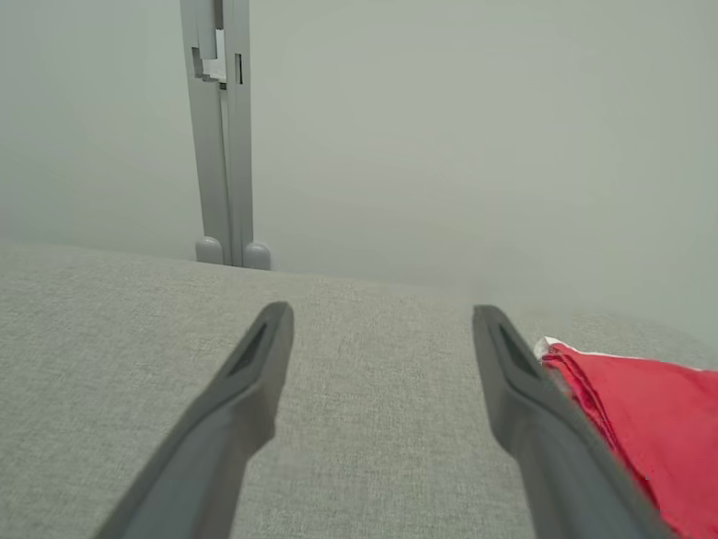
Prompt: Find the depth of the surface at [192, 223]. (in inches)
Response: 27.1

Prompt: Estimate how far the garment seen at [714, 465] lies from the surface at [161, 1] in the physical scene. (in inches)
Response: 26.3

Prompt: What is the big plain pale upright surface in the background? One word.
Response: Wall

Prompt: How far back from the lens is the garment seen at [714, 465], in inches?
Response: 8.1

Prompt: What is the range offset of the surface at [345, 193] behind the surface at [507, 36], in inches?
Response: 4.4

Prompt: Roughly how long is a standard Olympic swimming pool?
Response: 50 metres

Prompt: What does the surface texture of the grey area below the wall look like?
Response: It has a fine, speckled, fabric-like weave.

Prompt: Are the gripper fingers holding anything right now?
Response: No, nothing between them.

